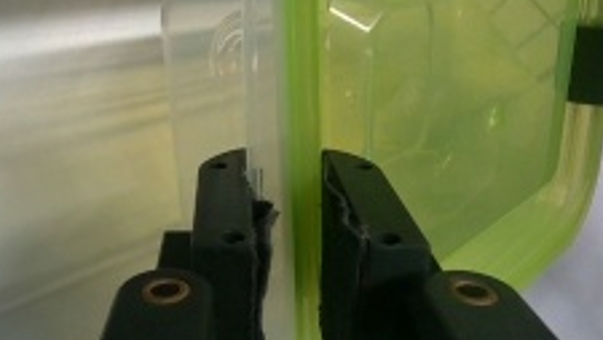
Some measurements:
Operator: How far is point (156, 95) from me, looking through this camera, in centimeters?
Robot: 18.1 cm
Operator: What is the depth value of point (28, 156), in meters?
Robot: 0.146 m
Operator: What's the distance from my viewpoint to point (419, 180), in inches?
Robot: 7.5 in
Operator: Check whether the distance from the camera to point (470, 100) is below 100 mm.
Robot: Nope
